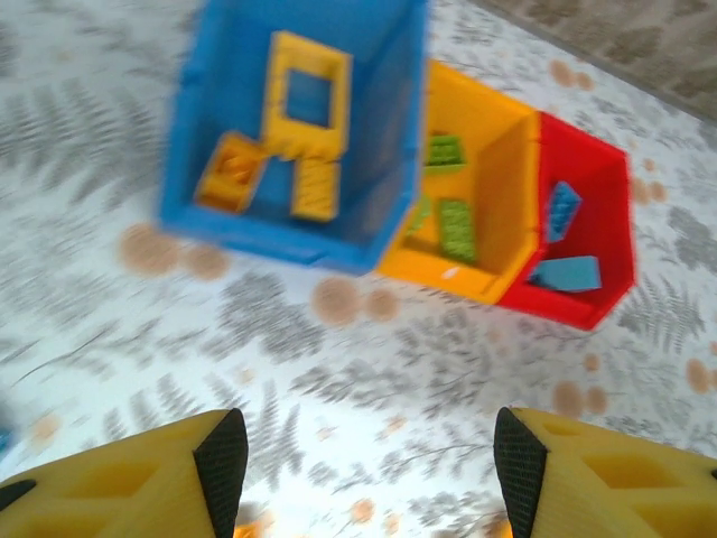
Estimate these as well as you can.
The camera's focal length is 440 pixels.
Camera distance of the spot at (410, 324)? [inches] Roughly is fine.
Somewhere near 15in.

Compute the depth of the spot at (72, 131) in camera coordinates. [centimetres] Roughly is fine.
About 31cm.

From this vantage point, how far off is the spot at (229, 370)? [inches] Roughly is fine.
Maybe 13in.

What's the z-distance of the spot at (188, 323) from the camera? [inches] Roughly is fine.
The spot at (188, 323) sits about 12in away.

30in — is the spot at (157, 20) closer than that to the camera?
yes

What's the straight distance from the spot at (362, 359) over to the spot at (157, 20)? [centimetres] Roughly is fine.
~33cm

